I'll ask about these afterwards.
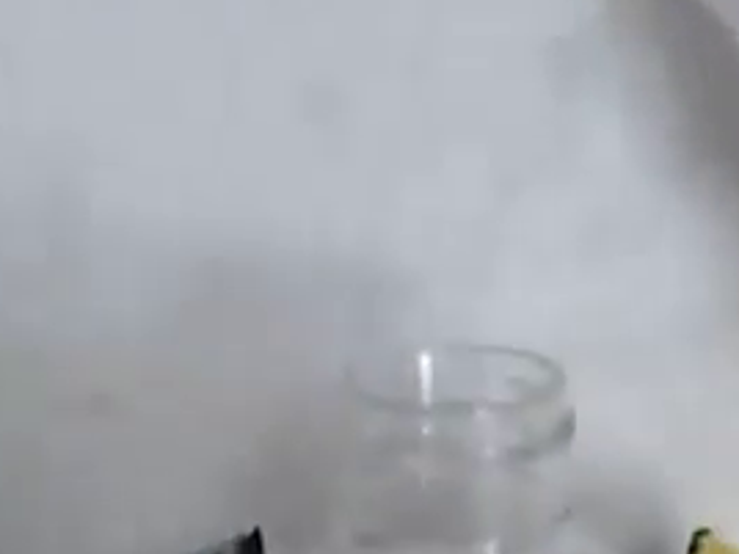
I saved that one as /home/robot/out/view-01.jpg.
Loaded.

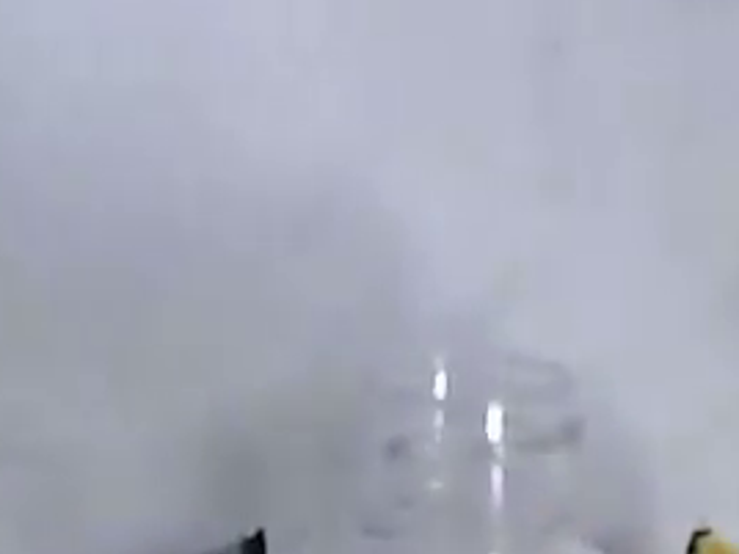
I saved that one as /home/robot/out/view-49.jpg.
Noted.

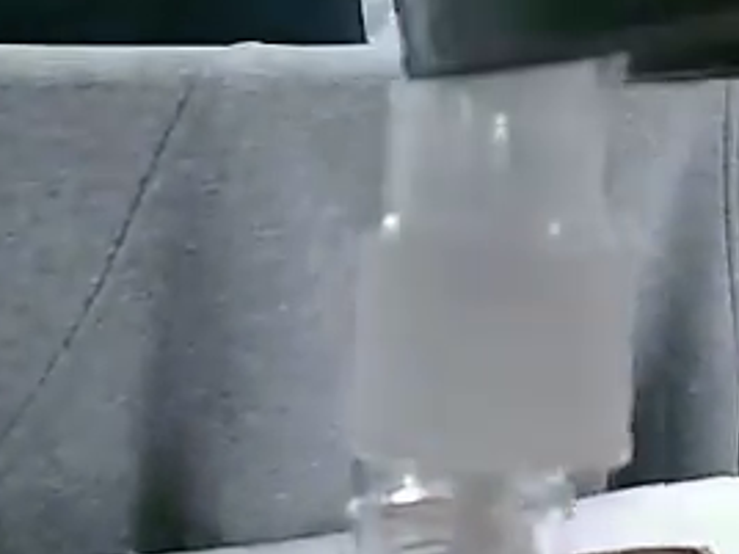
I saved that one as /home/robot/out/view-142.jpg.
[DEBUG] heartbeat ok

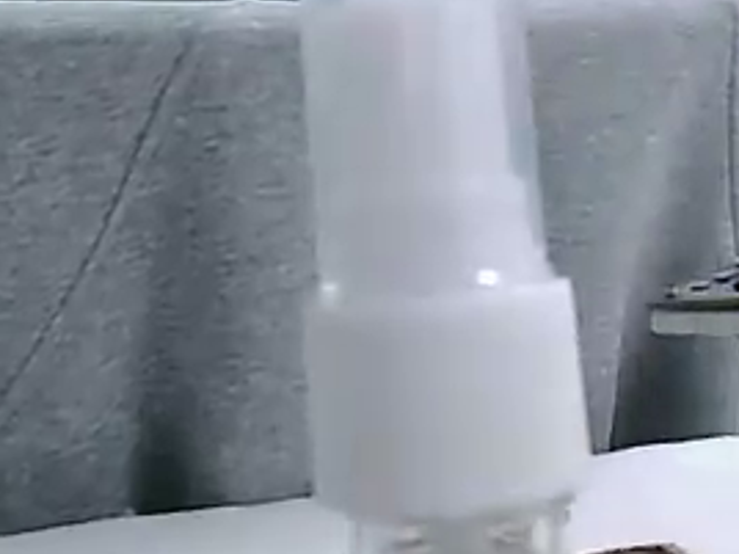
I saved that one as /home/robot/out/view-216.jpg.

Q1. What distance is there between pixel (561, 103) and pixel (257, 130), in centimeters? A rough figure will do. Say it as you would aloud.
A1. Twelve centimetres.

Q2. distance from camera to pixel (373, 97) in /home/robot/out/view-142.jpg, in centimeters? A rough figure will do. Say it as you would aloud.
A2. Forty-seven centimetres.

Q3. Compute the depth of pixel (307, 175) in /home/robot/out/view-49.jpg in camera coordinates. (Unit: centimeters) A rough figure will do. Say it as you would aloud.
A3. Thirteen centimetres.

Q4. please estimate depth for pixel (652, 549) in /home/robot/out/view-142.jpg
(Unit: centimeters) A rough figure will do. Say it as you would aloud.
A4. Thirty-eight centimetres.

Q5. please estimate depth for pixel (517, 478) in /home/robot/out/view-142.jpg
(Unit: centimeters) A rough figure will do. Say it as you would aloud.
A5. Ten centimetres.

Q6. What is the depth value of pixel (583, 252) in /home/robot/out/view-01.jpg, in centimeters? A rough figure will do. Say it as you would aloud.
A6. Twelve centimetres.

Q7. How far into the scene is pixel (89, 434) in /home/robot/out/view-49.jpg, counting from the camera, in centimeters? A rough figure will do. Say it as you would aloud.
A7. Thirteen centimetres.

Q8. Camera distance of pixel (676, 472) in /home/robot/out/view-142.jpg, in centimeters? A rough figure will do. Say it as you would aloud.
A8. Fifty-five centimetres.

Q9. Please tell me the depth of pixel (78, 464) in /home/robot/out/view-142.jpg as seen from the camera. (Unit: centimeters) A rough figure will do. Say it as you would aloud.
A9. Forty-seven centimetres.

